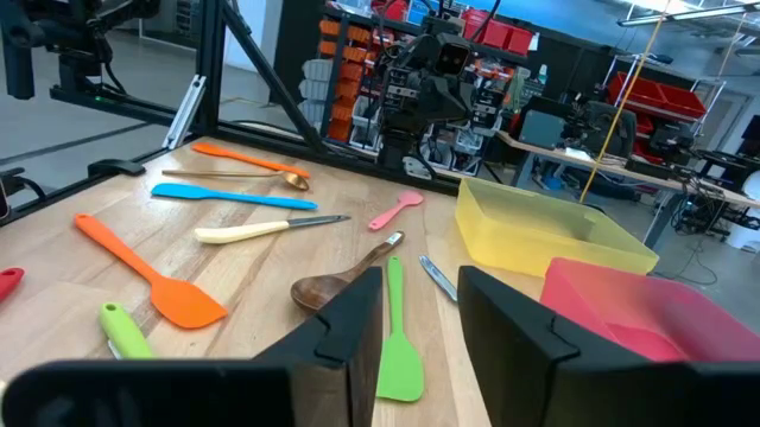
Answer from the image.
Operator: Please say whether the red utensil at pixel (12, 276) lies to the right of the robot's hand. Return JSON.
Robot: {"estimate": false}
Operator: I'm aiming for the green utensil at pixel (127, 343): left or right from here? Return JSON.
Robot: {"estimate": "left"}
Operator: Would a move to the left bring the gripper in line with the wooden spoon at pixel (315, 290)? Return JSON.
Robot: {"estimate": true}
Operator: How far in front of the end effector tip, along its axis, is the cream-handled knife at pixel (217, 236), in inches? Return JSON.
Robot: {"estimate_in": 10.7}
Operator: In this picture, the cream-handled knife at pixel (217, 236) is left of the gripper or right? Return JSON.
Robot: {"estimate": "left"}
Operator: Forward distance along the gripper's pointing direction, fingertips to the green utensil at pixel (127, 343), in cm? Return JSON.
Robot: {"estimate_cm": 11.4}
